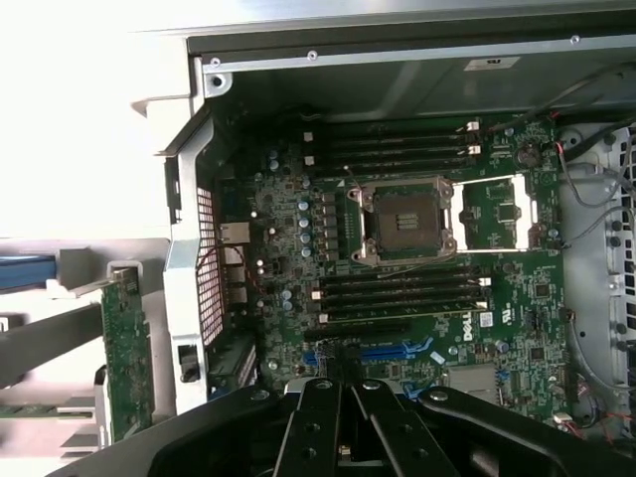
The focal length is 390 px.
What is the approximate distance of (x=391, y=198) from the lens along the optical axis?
34.8 centimetres

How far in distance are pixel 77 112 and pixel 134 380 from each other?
0.251m

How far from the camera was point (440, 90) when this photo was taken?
284 mm

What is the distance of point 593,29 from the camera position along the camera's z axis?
0.685 ft

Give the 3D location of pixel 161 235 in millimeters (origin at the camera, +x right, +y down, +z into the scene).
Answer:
(-147, -8, 368)

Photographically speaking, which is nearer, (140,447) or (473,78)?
(140,447)

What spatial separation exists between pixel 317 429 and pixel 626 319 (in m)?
0.401

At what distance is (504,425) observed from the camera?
8.8 centimetres

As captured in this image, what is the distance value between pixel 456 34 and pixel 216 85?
0.435ft

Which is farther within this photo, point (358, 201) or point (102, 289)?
point (358, 201)

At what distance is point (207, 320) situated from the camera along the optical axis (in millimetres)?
272

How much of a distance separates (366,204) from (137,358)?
236 mm

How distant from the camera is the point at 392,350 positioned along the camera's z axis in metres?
0.351

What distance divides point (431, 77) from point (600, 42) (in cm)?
9.1

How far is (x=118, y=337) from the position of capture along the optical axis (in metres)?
0.301

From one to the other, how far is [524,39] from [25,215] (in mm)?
430

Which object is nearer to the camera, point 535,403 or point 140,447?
point 140,447

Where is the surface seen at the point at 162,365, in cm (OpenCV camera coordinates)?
(-14.6, 11.5, 36.8)

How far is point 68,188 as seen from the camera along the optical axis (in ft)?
1.203

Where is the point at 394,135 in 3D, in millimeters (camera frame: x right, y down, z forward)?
(68, -95, 346)

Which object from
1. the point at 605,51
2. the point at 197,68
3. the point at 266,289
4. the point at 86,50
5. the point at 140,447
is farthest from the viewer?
the point at 86,50

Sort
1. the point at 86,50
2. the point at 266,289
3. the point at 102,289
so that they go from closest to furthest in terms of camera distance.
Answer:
the point at 102,289 < the point at 266,289 < the point at 86,50

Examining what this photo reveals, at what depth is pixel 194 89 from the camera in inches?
7.85
